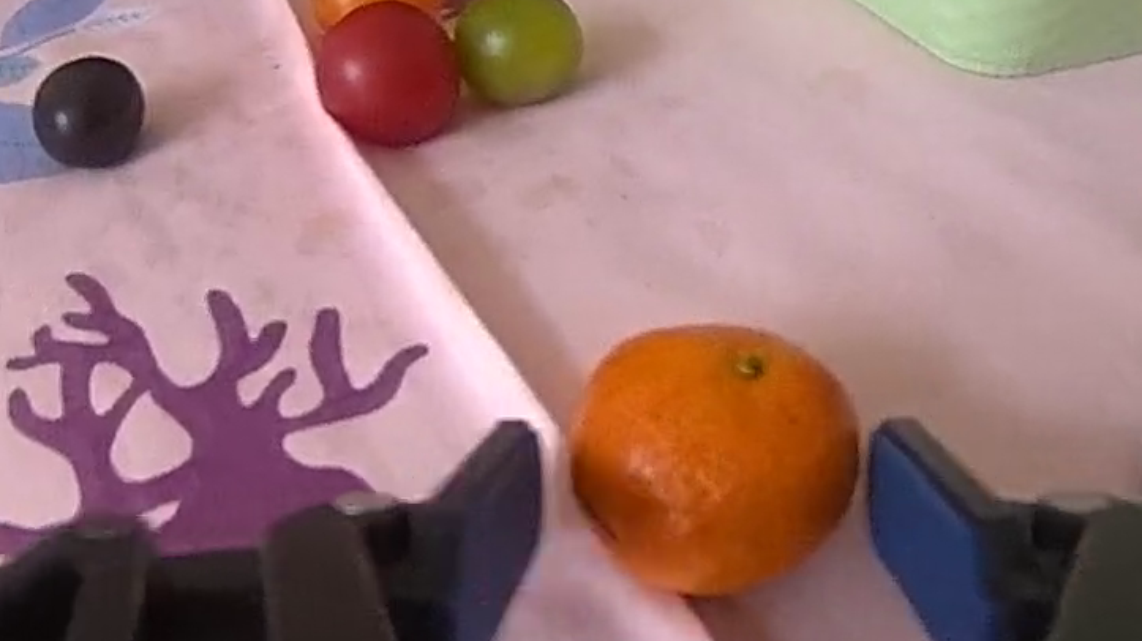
Q: Does the red tomato at pixel x=389, y=82 measure less than 2 inches from side to side? Write 1 for yes and 0 for no.
A: 1
